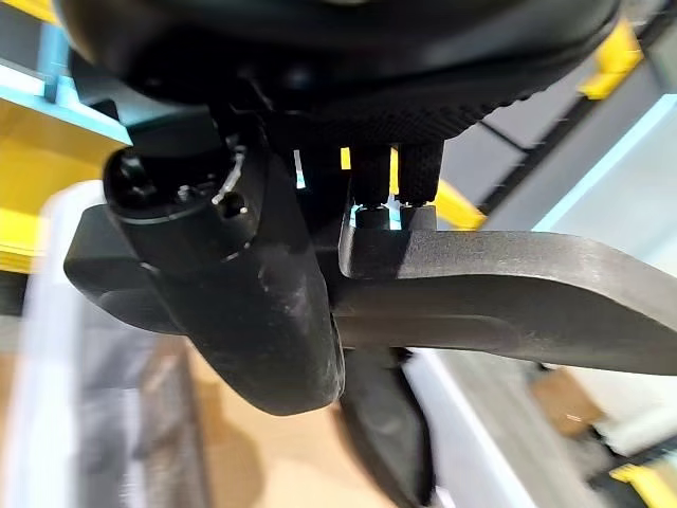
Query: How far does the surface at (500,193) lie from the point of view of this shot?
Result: About 72.9 centimeters.
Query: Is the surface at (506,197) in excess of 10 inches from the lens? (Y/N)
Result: Y
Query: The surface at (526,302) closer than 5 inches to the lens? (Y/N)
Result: Y
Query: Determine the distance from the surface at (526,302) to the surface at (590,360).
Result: That's roughly 3.6 centimeters.
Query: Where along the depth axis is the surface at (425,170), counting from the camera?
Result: The surface at (425,170) sits about 10.8 centimeters away.
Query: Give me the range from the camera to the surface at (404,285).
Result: Looks like 8.8 centimeters.
